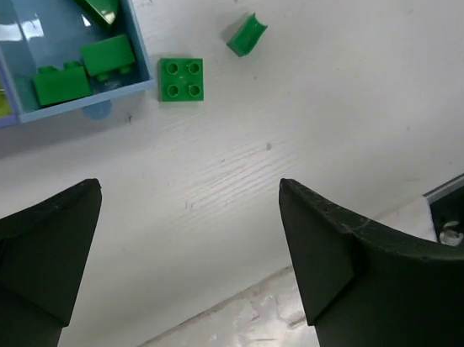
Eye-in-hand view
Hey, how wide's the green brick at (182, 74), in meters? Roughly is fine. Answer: It measures about 0.03 metres.
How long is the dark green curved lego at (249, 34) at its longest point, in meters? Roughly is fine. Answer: That's around 0.03 metres.
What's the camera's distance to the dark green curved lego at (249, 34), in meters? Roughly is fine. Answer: The depth is 0.26 metres.
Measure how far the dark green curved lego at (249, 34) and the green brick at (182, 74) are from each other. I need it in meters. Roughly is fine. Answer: About 0.07 metres apart.
